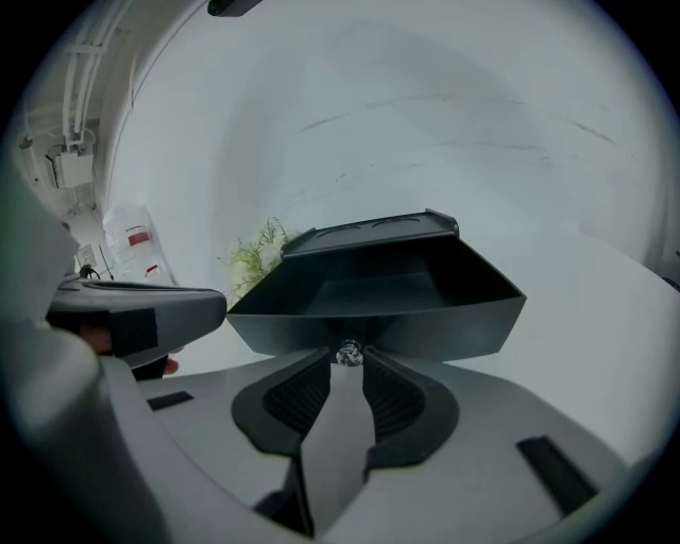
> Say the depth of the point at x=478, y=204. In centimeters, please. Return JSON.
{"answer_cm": 25.7}
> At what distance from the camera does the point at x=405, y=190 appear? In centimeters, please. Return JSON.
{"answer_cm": 29.0}
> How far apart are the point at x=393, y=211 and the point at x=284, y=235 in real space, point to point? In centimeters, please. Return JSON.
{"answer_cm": 22.4}
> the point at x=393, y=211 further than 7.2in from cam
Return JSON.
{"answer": true}
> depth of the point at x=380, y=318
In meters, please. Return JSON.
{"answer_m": 0.105}
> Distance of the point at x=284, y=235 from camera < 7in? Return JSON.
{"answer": false}
